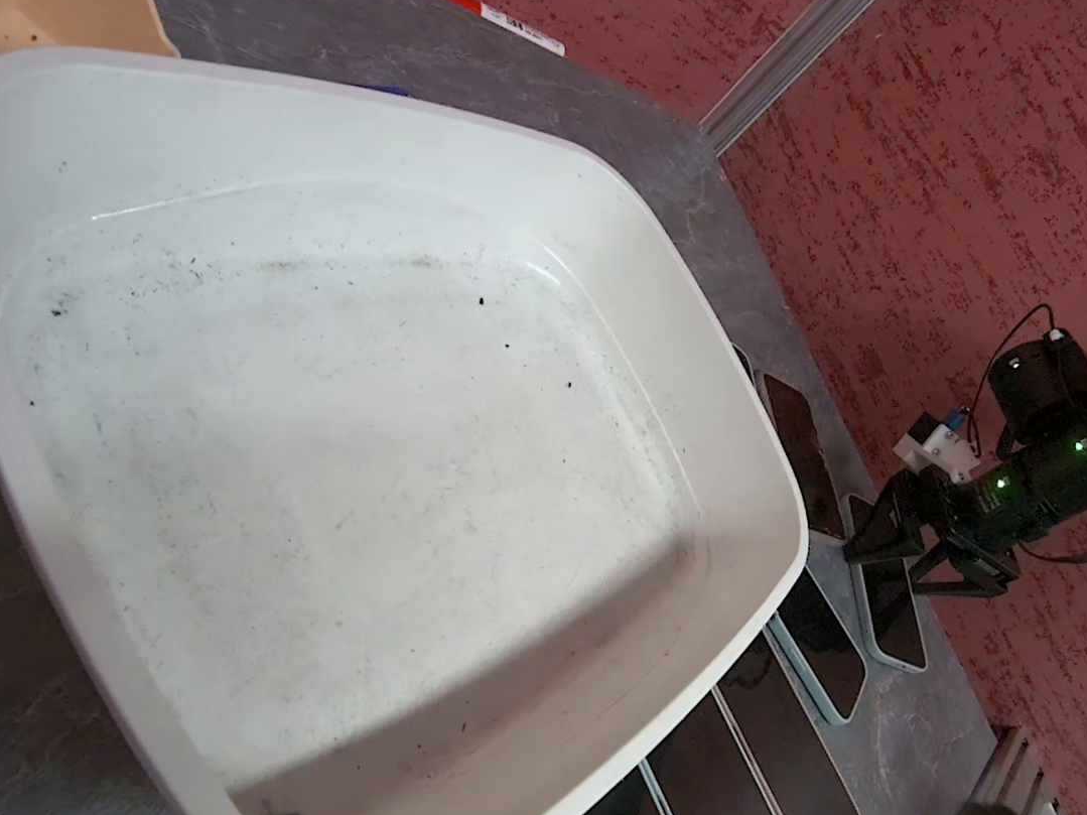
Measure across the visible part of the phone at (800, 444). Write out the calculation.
Actual size ≈ 14.6 cm
Opposite edges: (779, 380), (831, 535)
Size in pixels = √((831 - 779)² + (535 - 380)²) = 163 px
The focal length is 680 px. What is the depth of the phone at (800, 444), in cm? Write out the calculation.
Distance from the camera = focal length · actual size / size in pixels = 680 · 14.6 / 163 = 60.9 cm
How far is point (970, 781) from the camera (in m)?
0.587
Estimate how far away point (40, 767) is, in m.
0.198
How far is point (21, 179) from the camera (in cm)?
21.6
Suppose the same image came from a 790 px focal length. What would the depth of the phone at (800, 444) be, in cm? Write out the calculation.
Distance from the camera = focal length · actual size / size in pixels = 790 · 14.6 / 163 = 70.8 cm
